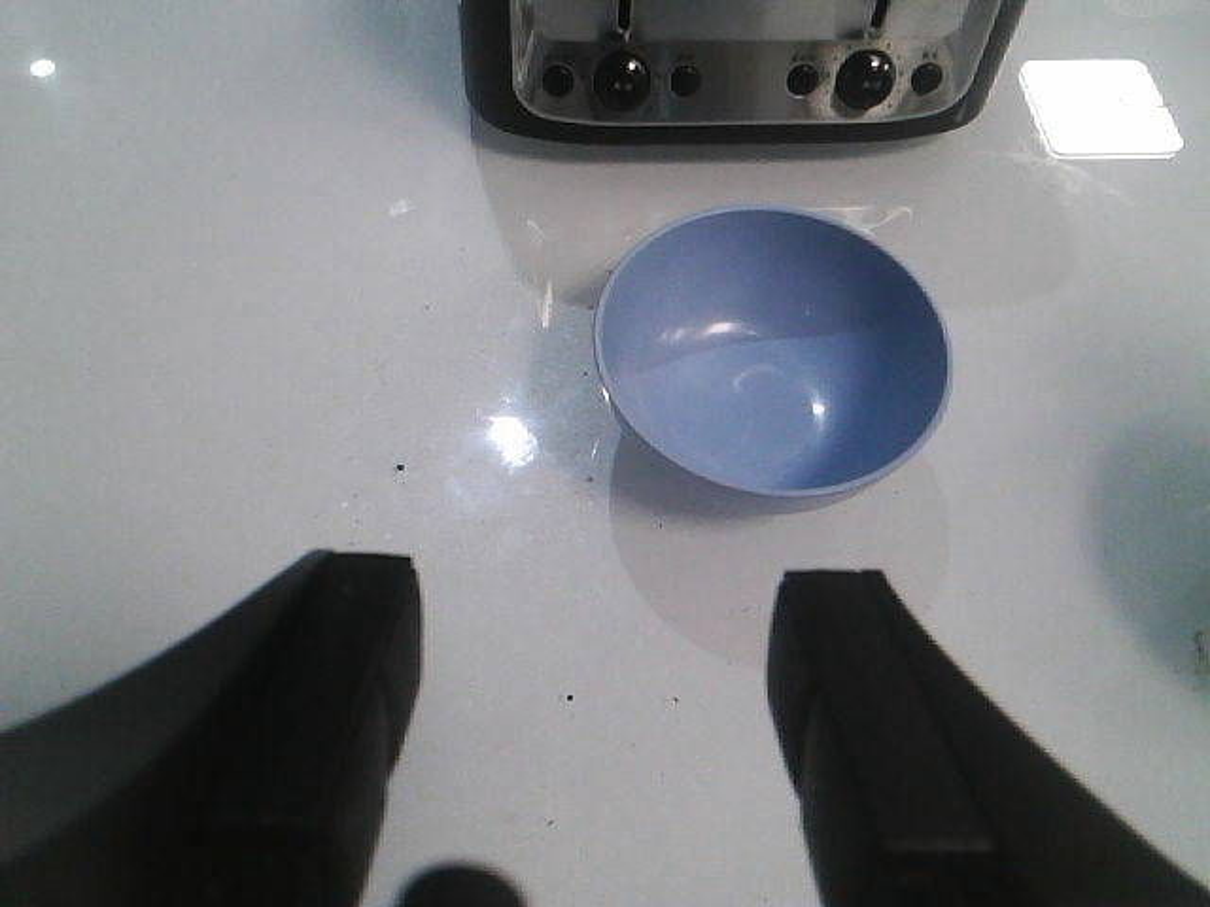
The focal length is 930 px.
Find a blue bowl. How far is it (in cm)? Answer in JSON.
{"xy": [776, 354], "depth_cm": 40.6}
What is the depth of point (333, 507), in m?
0.371
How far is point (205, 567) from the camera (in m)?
0.357
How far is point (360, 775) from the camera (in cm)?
8.8
